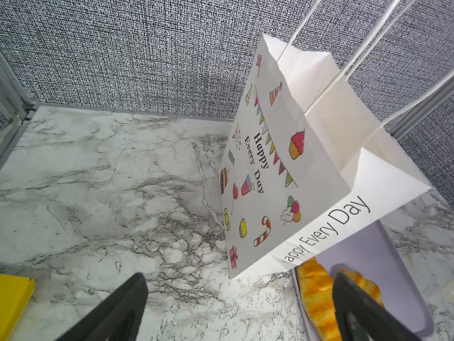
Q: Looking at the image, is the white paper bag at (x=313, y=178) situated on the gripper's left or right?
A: right
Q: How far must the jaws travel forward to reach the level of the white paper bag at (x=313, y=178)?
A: 0.068 meters
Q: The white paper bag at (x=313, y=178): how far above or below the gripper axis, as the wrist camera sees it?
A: up by 0.020 meters
